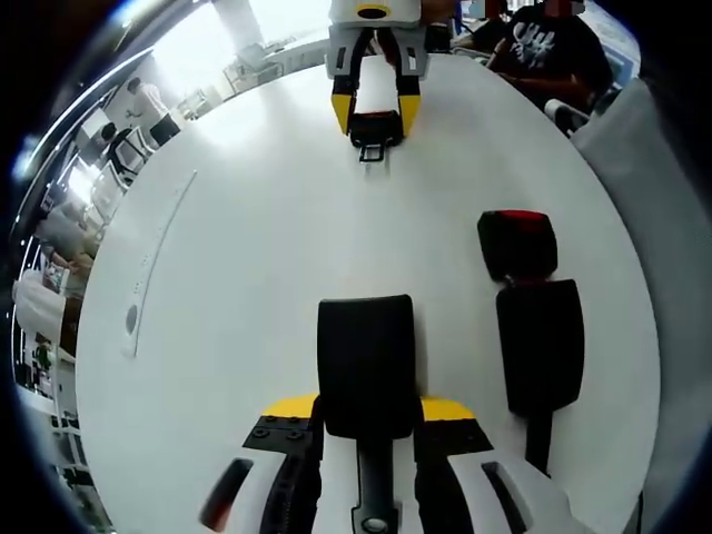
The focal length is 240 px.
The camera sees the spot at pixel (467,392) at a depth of 11.6 cm.
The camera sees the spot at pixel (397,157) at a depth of 19.2 cm.
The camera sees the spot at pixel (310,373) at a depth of 13.4 cm.
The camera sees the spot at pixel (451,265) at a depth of 14.7 cm.
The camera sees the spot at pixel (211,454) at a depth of 11.7 cm.
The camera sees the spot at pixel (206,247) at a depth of 19.0 cm.
